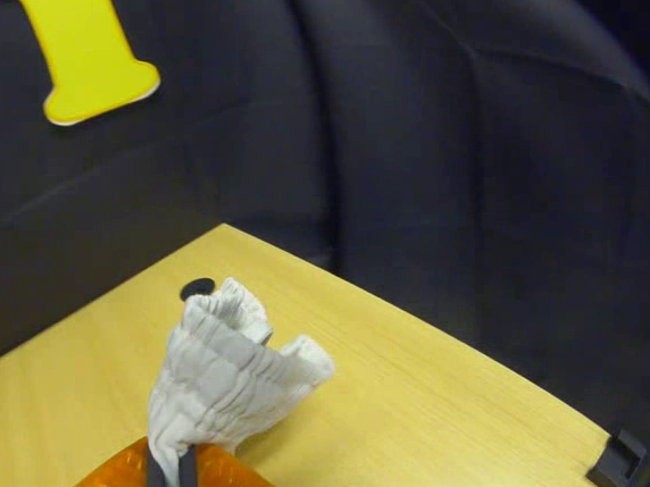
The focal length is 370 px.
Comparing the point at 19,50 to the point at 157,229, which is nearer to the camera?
the point at 19,50

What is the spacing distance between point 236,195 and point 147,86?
0.963ft

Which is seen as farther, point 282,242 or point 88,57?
point 282,242

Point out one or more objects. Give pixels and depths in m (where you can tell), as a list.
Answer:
- elastic waistband [234,367]
- table [438,435]: 0.270 m
- black clip [609,456]

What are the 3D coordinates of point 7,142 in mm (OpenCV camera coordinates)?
(-350, -157, 293)

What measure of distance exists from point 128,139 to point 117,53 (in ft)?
0.48

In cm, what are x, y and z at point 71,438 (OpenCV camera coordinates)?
(-25.5, 24.6, 26.8)

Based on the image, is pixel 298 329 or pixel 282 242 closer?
pixel 298 329

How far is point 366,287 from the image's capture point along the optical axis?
802 millimetres

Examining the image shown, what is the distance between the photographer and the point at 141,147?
0.47 m

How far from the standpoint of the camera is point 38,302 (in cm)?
41.2

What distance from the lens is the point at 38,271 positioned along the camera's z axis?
15.76 inches

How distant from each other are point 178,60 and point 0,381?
622mm

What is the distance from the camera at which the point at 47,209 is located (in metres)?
0.38

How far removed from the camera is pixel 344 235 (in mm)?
763

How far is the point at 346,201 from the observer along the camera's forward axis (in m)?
0.72

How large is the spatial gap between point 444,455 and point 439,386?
0.08 metres

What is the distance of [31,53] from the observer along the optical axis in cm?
26.9
